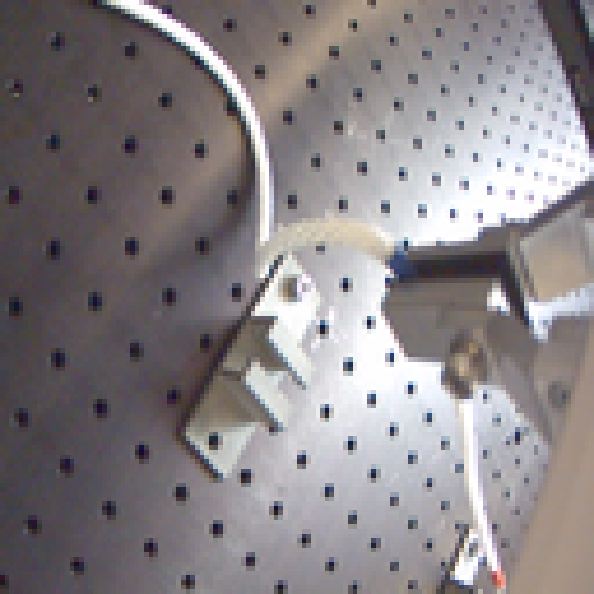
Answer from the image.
checking depth order, the surface at (x=290, y=109) or the fixture at pixel (x=266, y=378) nearer the camera? Answer: the fixture at pixel (x=266, y=378)
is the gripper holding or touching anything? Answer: nothing that i can clearly see
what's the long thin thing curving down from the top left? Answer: a white cable or tube
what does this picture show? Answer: a metal surface full of small holes, with a grey bracket mounted on it, some white cables or tubes, and grey metal equipment on the right.
Order the surface at (x=373, y=508) and the surface at (x=104, y=299) by distance to the camera: which is closest? Answer: the surface at (x=104, y=299)
